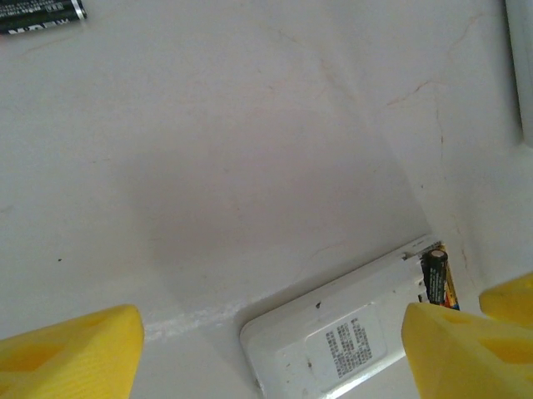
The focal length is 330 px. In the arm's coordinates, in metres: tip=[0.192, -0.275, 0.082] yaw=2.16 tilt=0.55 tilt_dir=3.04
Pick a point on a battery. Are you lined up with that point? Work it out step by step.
Battery: pixel (435, 259)
Where the gripper would land: (221, 268)
Error right in the picture: about 0.114 m
Error up in the picture: about -0.003 m
Picture right, in the arm's axes = (cos(yaw), sin(yaw)) = (cos(2.16), sin(2.16)) = (-0.556, 0.831)
Picture up, in the arm's axes = (-sin(yaw), cos(yaw)) = (-0.831, -0.556)
Move = error right * picture right + error up * picture up = 0.114 * (-0.556, 0.831) + (-0.003) * (-0.831, -0.556) = (-0.061, 0.096) m
Goal = tip + move = (0.192, -0.275) + (-0.061, 0.096) = (0.131, -0.179) m
Distance to move = sqrt((-0.061)^2 + 0.096^2) = 0.114 m
Lined up (within 0.02 m)? 0.114 >= 0.02, so no
